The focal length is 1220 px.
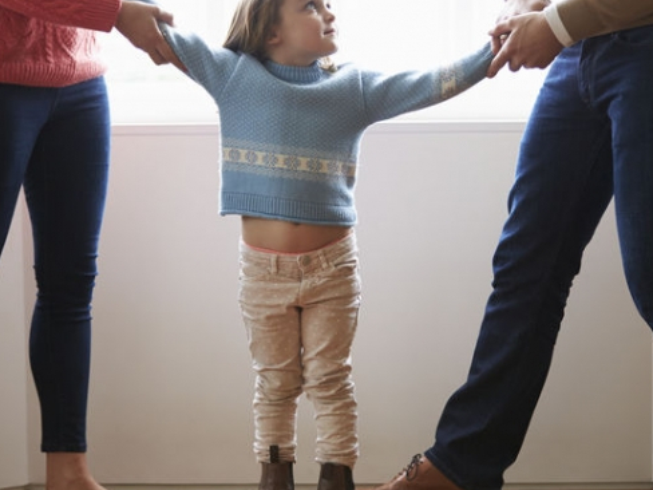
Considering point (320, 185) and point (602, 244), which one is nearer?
point (320, 185)

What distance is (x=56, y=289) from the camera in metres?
2.34

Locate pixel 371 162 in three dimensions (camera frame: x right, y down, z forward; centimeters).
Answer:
(10, -18, 268)

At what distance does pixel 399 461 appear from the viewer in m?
2.72

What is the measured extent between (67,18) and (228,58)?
31cm

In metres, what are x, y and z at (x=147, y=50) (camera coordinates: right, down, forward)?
(-0.33, -0.36, 2.27)

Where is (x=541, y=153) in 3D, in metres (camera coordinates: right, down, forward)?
(0.41, -0.17, 2.32)

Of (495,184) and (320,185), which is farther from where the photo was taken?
(495,184)

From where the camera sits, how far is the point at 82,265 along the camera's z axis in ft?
7.67

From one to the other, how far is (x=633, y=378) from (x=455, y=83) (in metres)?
0.85

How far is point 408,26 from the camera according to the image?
2.94m

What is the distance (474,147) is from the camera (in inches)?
105

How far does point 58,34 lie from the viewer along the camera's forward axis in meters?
2.24

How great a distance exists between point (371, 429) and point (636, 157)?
92 cm

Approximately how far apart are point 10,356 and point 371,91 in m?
1.04

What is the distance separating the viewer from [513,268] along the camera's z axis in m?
2.36

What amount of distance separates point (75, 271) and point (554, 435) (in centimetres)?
112

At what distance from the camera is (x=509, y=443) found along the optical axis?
2.41 metres

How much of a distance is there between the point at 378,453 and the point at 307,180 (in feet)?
2.50

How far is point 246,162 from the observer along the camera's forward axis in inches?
89.3

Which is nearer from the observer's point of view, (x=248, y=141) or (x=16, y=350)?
(x=248, y=141)
